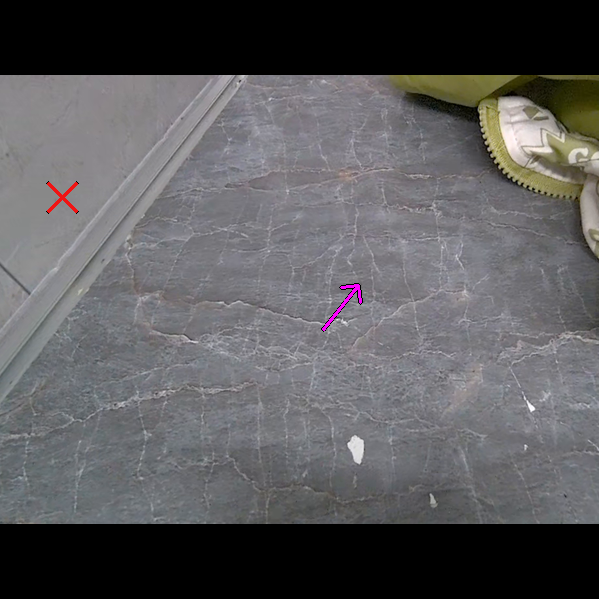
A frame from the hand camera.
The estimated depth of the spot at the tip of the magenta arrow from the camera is 21.3 cm.
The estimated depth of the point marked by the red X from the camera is 33.1 cm.
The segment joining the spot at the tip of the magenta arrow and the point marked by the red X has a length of 21.6 cm.
